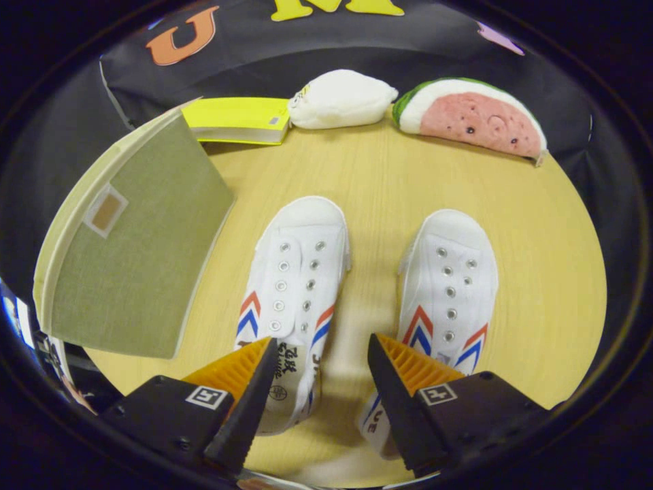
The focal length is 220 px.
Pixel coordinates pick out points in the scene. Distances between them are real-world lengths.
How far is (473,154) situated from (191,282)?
1.588 ft

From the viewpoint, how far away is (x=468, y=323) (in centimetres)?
11.8

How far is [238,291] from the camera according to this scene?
212 mm

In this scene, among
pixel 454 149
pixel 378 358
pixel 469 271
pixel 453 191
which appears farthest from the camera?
pixel 454 149

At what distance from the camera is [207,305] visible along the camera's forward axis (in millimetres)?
206

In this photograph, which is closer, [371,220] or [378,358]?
[378,358]

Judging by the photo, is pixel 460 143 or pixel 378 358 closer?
pixel 378 358

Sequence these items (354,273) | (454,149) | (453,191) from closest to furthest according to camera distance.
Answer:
(354,273) → (453,191) → (454,149)

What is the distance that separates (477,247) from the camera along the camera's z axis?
14.4 centimetres

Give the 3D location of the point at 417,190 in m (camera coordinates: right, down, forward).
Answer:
(0.117, -0.080, 0.258)

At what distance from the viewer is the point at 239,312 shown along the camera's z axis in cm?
19.8

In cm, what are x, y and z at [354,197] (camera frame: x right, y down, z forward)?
(3.4, -6.7, 26.4)

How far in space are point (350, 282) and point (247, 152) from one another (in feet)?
1.117

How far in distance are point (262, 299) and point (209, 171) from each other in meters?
0.190

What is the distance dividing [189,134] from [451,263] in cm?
28.7

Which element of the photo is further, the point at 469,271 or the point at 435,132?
the point at 435,132

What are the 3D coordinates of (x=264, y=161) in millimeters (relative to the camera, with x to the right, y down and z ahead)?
(-105, -164, 339)

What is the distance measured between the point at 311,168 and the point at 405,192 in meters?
0.143

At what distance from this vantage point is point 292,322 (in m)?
0.146

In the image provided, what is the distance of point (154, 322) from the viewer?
0.512ft

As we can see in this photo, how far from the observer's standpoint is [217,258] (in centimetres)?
24.0

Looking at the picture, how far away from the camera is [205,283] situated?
0.223 meters

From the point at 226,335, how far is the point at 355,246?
0.169 meters
